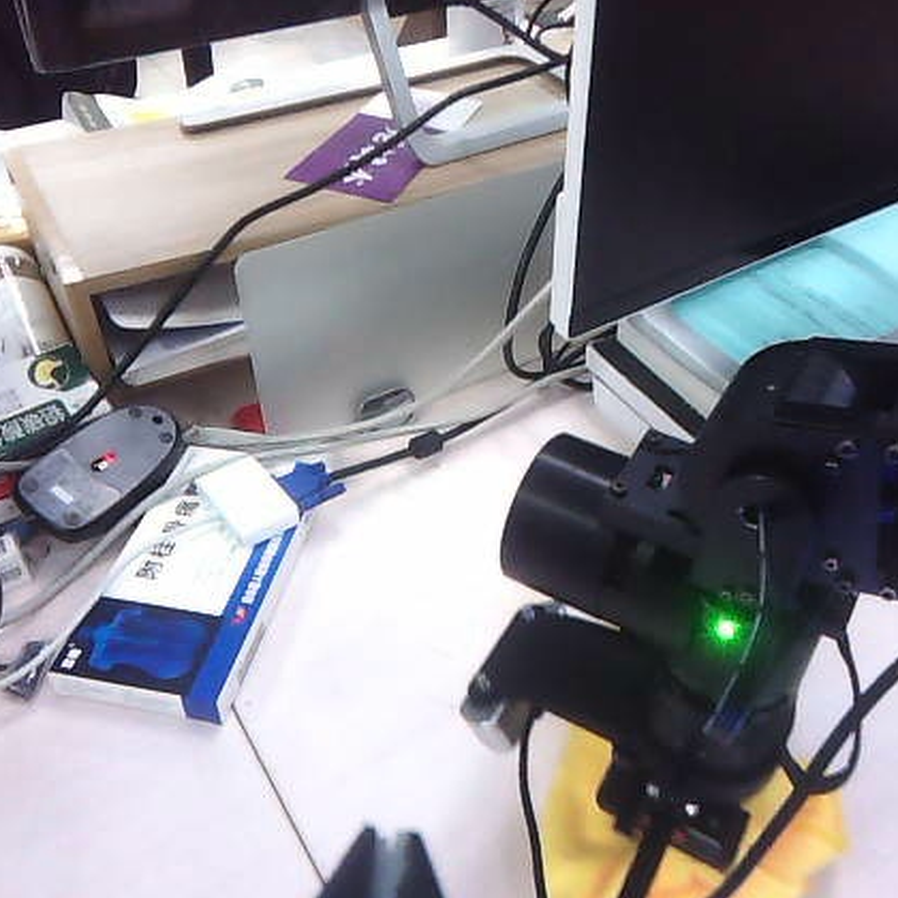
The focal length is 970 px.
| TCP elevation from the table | 0.379 m |
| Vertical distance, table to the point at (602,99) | 0.300 m |
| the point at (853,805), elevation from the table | 0.000 m |
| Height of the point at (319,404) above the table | 0.034 m |
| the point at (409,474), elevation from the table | 0.000 m |
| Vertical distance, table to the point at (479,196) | 0.158 m |
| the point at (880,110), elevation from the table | 0.246 m |
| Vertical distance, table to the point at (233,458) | 0.036 m |
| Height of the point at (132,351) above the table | 0.084 m |
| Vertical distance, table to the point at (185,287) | 0.117 m |
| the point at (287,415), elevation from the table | 0.035 m |
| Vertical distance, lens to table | 0.472 m |
